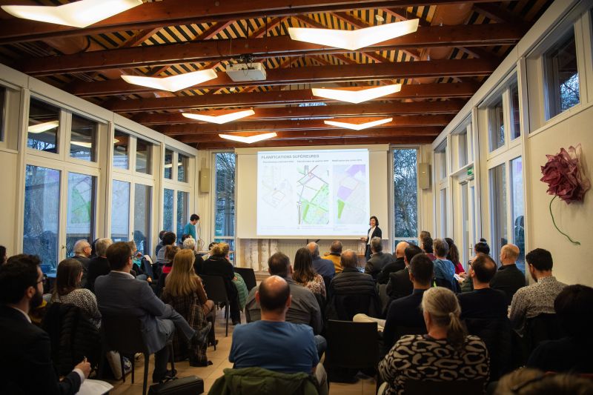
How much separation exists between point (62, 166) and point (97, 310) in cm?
417

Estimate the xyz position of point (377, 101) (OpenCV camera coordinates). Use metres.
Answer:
(1.56, -1.84, 7.49)

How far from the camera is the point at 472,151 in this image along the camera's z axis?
6.32 meters

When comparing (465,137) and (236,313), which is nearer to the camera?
(236,313)

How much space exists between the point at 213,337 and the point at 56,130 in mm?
4270

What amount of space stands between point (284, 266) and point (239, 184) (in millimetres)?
7019

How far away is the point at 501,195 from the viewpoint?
553cm

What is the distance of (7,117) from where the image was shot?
5.19m

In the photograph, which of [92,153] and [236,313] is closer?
[236,313]

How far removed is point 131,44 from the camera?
18.0 ft

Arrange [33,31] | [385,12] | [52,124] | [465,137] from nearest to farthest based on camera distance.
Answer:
[33,31], [385,12], [52,124], [465,137]

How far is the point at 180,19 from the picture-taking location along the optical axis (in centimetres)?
394

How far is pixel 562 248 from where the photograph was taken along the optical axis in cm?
353

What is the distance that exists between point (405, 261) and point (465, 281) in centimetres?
58

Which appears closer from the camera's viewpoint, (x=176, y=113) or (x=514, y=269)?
(x=514, y=269)

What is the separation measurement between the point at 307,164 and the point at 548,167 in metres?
6.29

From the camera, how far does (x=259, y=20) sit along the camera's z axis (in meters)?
6.18

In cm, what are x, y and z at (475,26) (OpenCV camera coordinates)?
(194, -186, 421)

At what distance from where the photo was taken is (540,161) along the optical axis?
13.0 ft

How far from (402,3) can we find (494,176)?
3382mm

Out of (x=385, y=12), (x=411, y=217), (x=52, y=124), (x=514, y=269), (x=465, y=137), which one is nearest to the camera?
(x=514, y=269)

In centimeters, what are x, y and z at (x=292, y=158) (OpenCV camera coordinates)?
(-10, -97, 959)

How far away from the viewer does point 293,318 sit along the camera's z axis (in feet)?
9.23
